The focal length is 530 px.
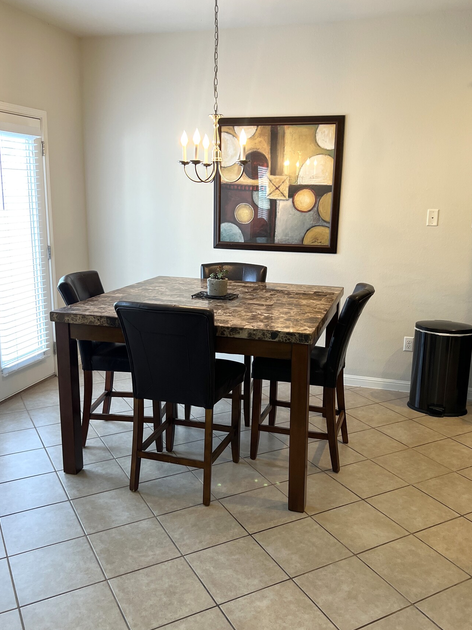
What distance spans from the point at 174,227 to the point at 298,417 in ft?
8.07

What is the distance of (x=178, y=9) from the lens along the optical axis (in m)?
3.53

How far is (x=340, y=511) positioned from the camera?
2415mm

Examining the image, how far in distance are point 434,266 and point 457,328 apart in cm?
57

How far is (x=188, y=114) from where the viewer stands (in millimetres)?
4147

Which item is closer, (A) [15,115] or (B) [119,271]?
(A) [15,115]

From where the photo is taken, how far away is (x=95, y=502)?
2.45 metres

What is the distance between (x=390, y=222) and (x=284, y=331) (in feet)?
6.73

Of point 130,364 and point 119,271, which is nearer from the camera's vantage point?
point 130,364

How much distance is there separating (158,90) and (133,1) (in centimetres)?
81

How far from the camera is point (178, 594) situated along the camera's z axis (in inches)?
74.4

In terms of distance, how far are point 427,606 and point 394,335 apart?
239 centimetres

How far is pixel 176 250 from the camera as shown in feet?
14.4

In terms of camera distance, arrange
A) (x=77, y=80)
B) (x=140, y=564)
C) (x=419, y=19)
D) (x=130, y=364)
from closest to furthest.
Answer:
(x=140, y=564)
(x=130, y=364)
(x=419, y=19)
(x=77, y=80)

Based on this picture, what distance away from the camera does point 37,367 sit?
4.05 m

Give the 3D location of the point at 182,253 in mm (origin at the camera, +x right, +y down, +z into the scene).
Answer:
(-437, -506, 4376)

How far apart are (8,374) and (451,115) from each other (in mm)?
3506

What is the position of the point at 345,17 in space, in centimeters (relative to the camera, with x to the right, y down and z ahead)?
(75, -203, 364)

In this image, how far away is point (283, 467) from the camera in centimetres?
282

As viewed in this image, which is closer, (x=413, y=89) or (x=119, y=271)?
(x=413, y=89)

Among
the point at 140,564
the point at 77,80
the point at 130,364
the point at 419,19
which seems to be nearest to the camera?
the point at 140,564

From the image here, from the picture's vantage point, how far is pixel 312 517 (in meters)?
2.36

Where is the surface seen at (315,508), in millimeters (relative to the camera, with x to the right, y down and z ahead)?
(363, 878, 2437)
